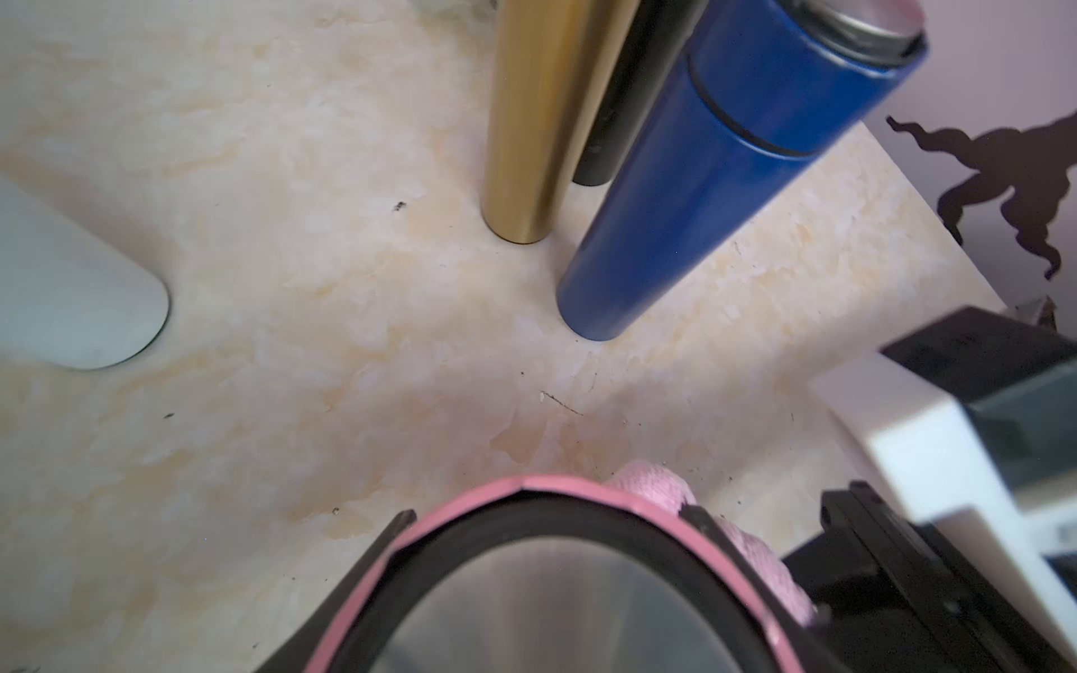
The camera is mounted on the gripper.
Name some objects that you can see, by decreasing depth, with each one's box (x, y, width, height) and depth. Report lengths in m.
- black bottle: [573, 0, 133, 186]; 0.224 m
- gold bottle: [481, 0, 157, 244]; 0.174 m
- blue bottle: [557, 0, 370, 340]; 0.111 m

